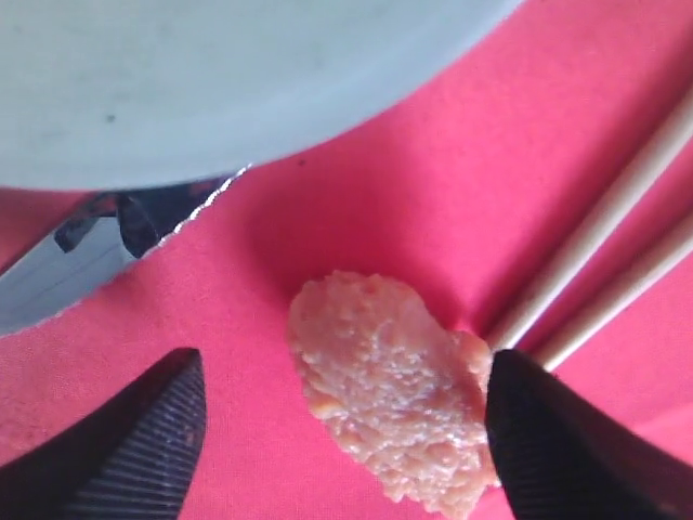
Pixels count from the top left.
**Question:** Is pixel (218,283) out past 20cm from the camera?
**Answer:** no

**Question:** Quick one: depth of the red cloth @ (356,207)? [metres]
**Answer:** It's 0.123m away.

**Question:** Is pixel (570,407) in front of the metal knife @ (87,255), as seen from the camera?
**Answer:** yes

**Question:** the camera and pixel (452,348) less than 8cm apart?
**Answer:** no

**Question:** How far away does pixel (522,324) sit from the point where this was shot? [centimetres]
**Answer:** Somewhere near 13.7cm.

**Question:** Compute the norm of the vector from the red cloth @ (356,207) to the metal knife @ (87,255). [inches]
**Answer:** About 2.4in apart.

